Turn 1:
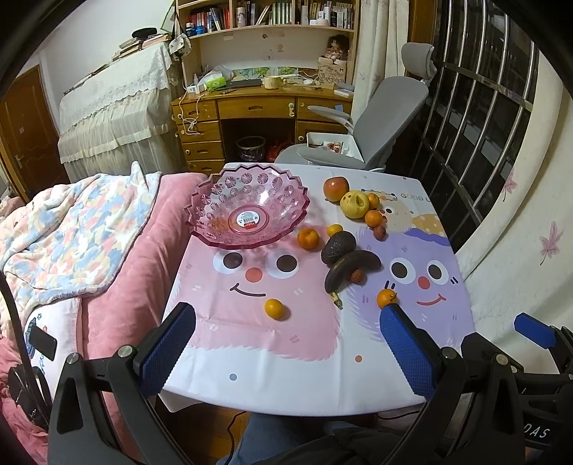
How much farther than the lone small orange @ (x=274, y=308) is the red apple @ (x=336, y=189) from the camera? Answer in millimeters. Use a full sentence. With the lone small orange @ (x=274, y=308) set to zero depth, the red apple @ (x=336, y=189) sits at 162 millimetres.
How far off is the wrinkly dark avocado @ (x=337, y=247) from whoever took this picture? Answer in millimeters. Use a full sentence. The estimated depth of the wrinkly dark avocado @ (x=337, y=247) from the camera is 416 millimetres.
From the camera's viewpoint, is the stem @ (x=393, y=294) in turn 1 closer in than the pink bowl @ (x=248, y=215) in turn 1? yes
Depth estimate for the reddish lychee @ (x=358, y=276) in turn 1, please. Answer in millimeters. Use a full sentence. The reddish lychee @ (x=358, y=276) in turn 1 lies at roughly 403 millimetres from the camera.
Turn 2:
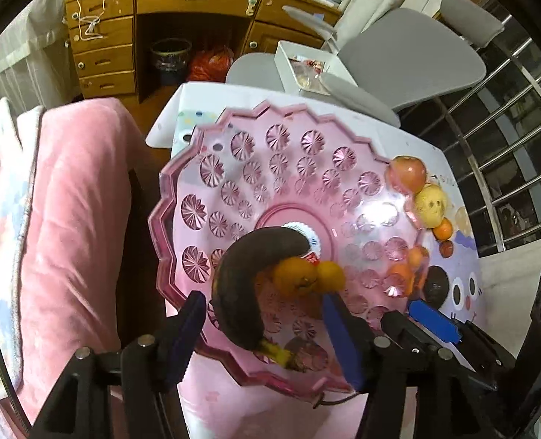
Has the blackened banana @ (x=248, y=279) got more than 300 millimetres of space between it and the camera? no
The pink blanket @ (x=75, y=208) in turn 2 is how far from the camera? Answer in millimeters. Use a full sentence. From the lens, the pink blanket @ (x=75, y=208) in turn 2 is about 298 millimetres away.
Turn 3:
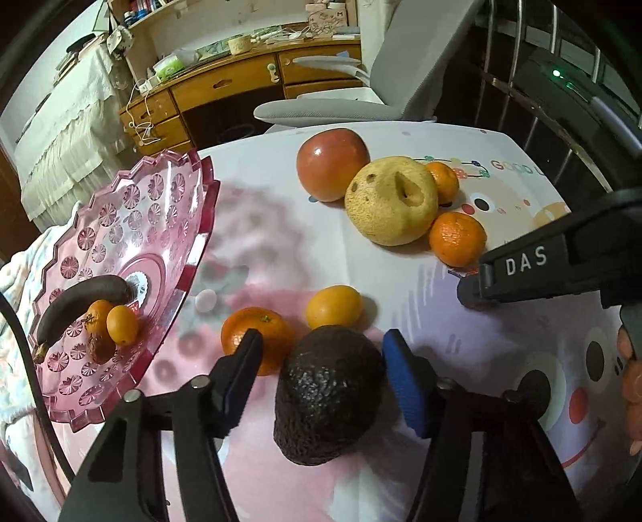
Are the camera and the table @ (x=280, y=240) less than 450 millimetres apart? yes
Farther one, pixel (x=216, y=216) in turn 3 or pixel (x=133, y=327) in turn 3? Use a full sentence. For pixel (x=216, y=216) in turn 3 versus pixel (x=133, y=327) in turn 3, the deeper object is pixel (x=216, y=216) in turn 3.
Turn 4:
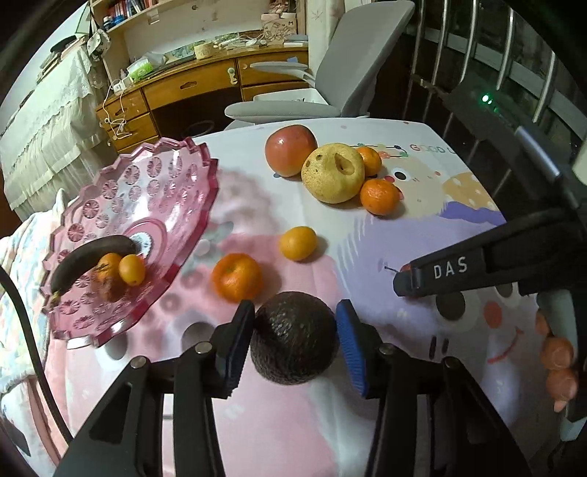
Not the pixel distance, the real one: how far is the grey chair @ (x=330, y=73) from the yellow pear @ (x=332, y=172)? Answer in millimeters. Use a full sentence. The estimated distance from the yellow pear @ (x=332, y=172) to the grey chair @ (x=330, y=73) is 606 millimetres.
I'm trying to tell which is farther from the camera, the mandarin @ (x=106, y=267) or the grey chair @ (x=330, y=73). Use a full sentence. Of the mandarin @ (x=106, y=267) and the grey chair @ (x=330, y=73), the camera is farther from the grey chair.
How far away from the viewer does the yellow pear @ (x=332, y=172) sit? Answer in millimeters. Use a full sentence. Relative to the camera, the yellow pear @ (x=332, y=172) sits at a depth of 217 millimetres.
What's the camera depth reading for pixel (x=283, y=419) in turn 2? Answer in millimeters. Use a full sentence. Along the camera's viewing axis, pixel (x=283, y=419) in turn 2 is 173 millimetres out.
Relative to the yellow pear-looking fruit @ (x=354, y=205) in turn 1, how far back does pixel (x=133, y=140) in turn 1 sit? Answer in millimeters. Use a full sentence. Pixel (x=133, y=140) in turn 1 sits deeper in the scene than the yellow pear-looking fruit @ (x=354, y=205) in turn 1, by 712 millimetres.
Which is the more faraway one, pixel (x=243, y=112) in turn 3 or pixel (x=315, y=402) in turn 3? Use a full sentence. When pixel (x=243, y=112) in turn 3 and pixel (x=315, y=402) in turn 3 are compared by camera distance, the farther is pixel (x=243, y=112) in turn 3.
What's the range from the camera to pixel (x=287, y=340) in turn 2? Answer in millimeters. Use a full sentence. The camera sees pixel (x=287, y=340) in turn 2 at a depth of 177 millimetres.
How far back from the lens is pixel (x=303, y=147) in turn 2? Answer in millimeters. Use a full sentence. The camera sees pixel (x=303, y=147) in turn 2 at a depth of 254 millimetres.
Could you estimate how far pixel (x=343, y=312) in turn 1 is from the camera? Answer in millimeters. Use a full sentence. The z-distance from the camera to pixel (x=343, y=312) in turn 1 is 384 millimetres.
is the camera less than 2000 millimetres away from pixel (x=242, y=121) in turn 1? yes
